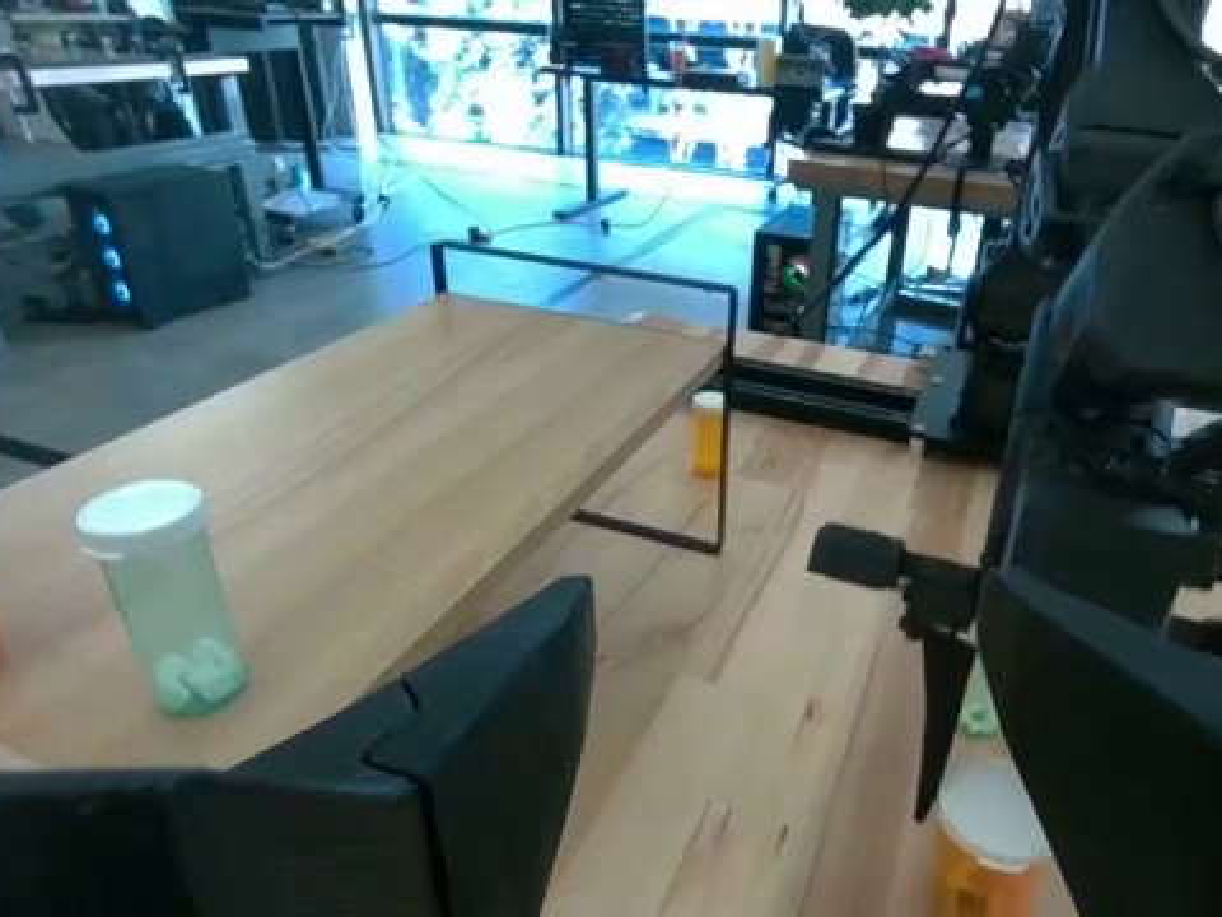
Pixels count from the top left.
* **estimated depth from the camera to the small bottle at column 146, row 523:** 20.5 centimetres
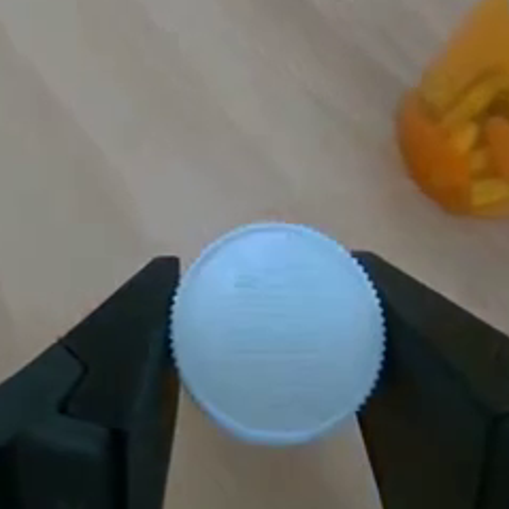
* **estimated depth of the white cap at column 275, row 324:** 8.0 centimetres
